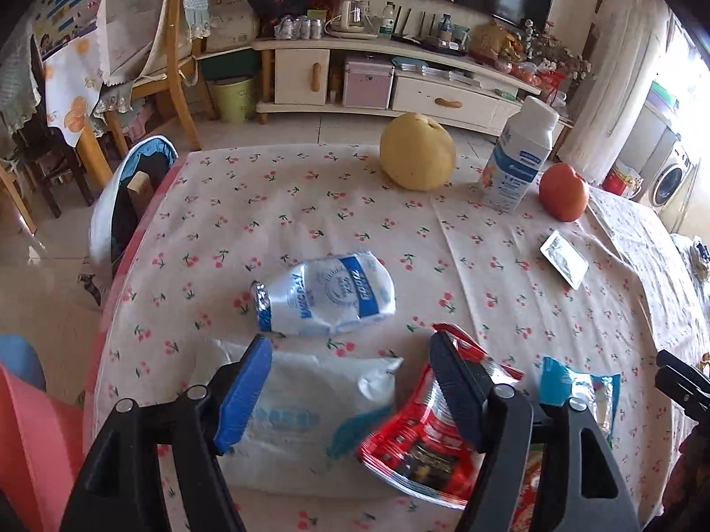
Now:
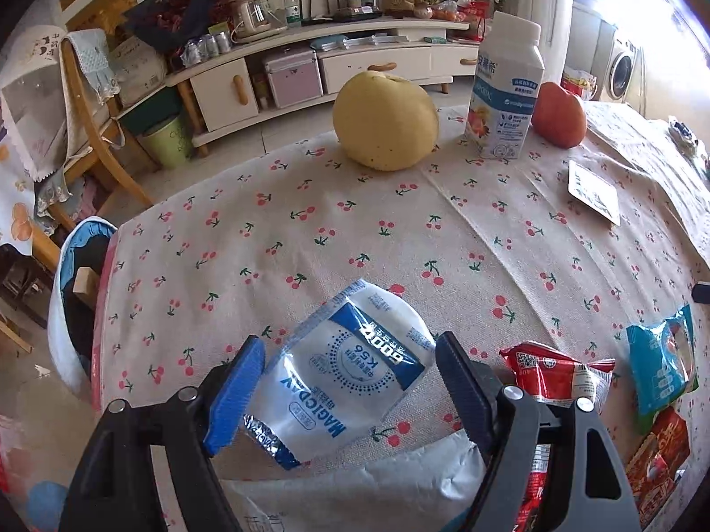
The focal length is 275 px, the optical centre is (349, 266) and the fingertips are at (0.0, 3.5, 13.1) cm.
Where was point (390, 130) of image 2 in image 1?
[416, 160]
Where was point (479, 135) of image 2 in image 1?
[485, 186]
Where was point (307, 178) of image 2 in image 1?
[348, 173]
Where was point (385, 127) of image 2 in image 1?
[413, 158]
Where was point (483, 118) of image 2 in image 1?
[491, 174]
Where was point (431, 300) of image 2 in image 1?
[399, 276]
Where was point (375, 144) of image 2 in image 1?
[402, 166]
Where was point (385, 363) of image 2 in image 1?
[357, 295]
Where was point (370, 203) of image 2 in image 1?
[384, 205]
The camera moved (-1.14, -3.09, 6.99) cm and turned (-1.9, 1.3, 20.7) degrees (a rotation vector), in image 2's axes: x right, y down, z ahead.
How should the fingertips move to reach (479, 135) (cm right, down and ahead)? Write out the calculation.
Match in image 1: (485, 186)
Lens distortion: too large to triangulate
Depth by eye ≈ 20.2 cm
Right of the camera ≈ 11.4 cm
Down from the camera ≈ -11.6 cm
Offset = (right, down, depth) - fingertips = (11.4, -11.6, 20.2) - (0.0, 3.5, 13.1) = (11.4, -15.1, 7.1) cm
Between the fingers? no
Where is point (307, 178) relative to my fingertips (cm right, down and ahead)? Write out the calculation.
Match in image 1: (348, 173)
Lens distortion: small
Corrected for the turn = (348, 173) rotated by (1.9, -1.3, -20.7) degrees = (307, 170)
Disparity in y = 170 - 178 = -8 px, too small to triangulate
Depth by eye ≈ 21.2 cm
Right of the camera ≈ -3.4 cm
Down from the camera ≈ -7.2 cm
Offset = (right, down, depth) - fingertips = (-3.4, -7.2, 21.2) - (0.0, 3.5, 13.1) = (-3.4, -10.7, 8.1) cm
Between the fingers? no
